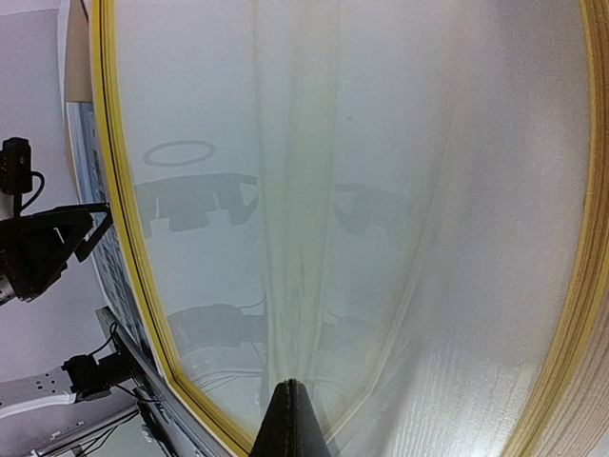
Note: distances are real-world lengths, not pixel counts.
distance from the spot at pixel (418, 363) to the spot at pixel (265, 269) ... 0.078 metres
nearer item, the spot at pixel (288, 146) vs the spot at pixel (120, 410) ... the spot at pixel (288, 146)
the spot at pixel (418, 363) distance from viewpoint ... 0.098 metres
